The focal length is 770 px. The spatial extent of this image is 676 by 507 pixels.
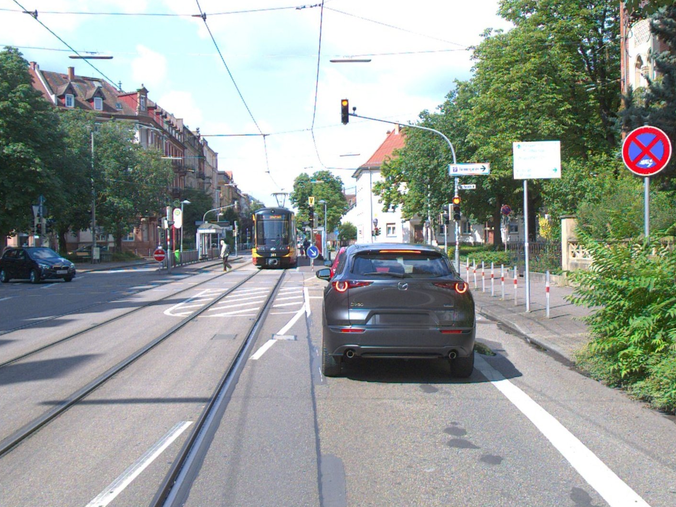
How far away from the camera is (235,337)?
12.8 m

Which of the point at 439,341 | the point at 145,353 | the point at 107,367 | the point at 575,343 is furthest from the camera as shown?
the point at 575,343

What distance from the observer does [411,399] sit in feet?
25.9

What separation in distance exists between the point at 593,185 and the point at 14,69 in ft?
127

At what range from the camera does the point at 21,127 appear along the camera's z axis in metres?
49.6

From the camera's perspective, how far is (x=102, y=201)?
233 feet

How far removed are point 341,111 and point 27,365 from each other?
1930 cm

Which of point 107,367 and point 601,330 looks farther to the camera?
point 107,367

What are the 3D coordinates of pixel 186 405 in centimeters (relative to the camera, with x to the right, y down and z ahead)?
(-144, 138, 742)

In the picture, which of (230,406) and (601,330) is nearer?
(230,406)

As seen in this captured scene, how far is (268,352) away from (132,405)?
3640 mm

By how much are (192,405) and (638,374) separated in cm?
478

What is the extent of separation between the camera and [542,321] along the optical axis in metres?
14.7

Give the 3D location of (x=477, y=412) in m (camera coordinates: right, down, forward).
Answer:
(1.30, 1.41, 7.15)

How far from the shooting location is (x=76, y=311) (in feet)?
61.0

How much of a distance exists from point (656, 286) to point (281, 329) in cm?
723

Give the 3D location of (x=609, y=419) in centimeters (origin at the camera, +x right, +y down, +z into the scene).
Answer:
(245, 143, 688)

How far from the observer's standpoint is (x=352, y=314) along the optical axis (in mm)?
8455

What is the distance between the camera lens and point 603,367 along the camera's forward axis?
9.28 metres

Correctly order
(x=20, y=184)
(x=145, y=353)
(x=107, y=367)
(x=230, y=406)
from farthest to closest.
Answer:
(x=20, y=184)
(x=145, y=353)
(x=107, y=367)
(x=230, y=406)

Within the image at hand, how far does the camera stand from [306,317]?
16.1 metres

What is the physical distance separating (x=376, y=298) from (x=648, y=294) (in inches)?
121

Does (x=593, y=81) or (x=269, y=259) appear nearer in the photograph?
(x=593, y=81)
